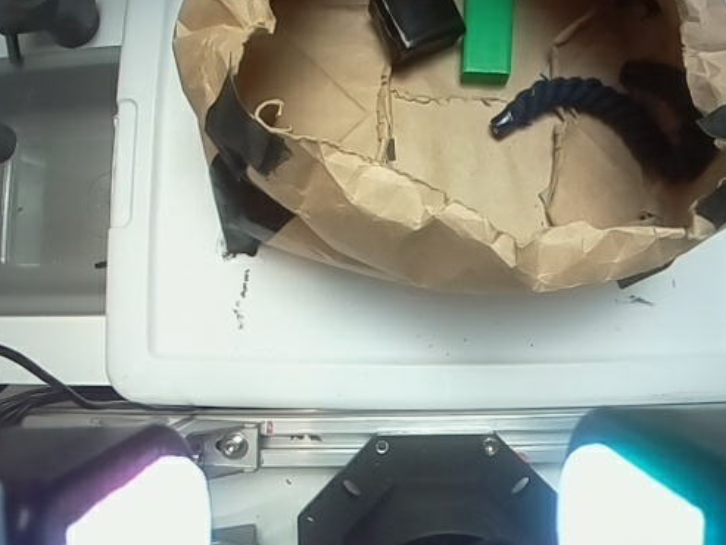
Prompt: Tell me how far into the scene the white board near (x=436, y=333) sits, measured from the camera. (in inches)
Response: Around 11.2 in.

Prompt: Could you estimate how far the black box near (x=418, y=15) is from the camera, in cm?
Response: It's about 28.1 cm away.

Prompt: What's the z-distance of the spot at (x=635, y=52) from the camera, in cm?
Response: Somewhere near 29.0 cm.

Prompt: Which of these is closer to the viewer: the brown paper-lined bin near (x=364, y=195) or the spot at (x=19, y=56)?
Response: I'd say the brown paper-lined bin near (x=364, y=195).

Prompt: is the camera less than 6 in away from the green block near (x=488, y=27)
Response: No.

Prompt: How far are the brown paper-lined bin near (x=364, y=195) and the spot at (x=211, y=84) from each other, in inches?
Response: Roughly 2.9 in.

